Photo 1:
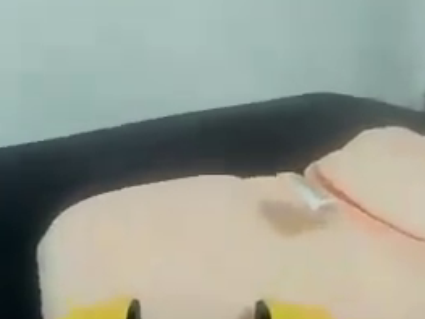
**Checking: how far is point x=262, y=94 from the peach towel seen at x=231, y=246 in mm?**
510

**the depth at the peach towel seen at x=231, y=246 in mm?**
158

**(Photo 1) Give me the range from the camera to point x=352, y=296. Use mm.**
134

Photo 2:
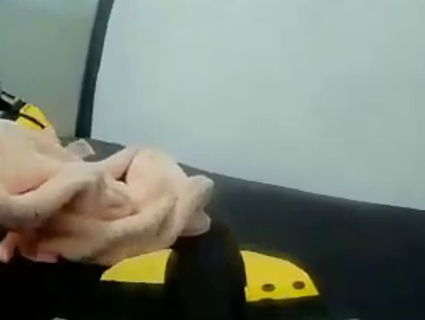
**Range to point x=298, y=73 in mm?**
636

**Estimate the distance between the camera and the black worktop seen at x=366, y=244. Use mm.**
321

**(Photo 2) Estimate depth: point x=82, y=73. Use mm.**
1108

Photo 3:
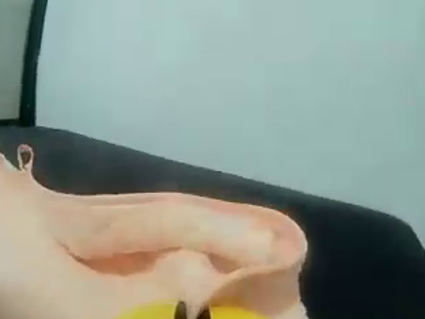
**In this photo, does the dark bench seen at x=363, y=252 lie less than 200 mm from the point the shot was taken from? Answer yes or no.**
no

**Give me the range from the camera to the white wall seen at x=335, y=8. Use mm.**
510

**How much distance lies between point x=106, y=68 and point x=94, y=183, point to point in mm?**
452

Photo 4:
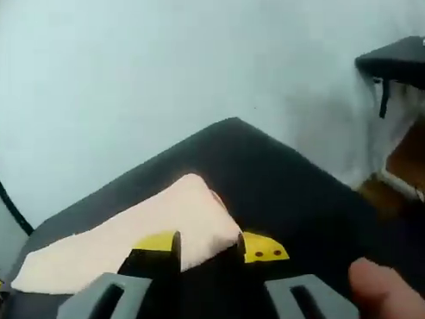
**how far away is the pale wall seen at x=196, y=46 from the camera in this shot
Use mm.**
452

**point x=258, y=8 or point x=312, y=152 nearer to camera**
point x=258, y=8

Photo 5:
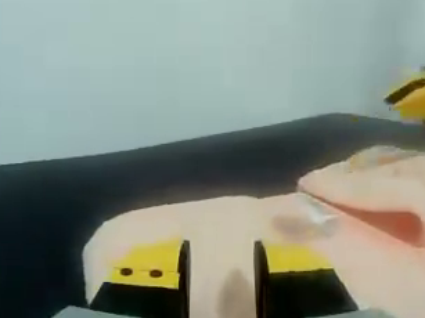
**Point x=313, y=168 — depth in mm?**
363

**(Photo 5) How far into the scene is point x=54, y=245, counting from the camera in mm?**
206

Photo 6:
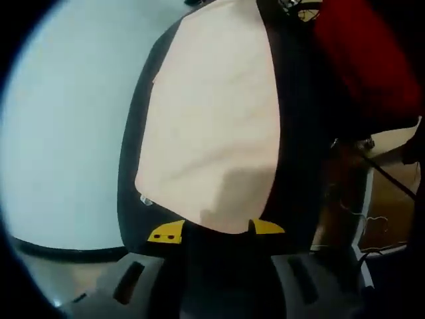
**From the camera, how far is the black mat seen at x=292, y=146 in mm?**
130

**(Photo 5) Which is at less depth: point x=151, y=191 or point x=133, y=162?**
point x=151, y=191

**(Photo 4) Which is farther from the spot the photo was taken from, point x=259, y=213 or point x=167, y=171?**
point x=167, y=171

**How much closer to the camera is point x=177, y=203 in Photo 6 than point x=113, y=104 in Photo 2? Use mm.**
828

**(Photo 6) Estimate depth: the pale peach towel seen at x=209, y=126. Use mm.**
203

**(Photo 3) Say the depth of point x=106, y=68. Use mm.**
791

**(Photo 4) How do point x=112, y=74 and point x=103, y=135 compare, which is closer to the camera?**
point x=112, y=74

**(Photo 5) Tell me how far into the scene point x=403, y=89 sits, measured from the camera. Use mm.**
237

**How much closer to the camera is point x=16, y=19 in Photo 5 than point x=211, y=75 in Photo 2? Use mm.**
456

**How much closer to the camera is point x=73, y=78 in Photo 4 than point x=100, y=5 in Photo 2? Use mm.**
641

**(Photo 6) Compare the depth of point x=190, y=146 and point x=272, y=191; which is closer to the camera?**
point x=272, y=191

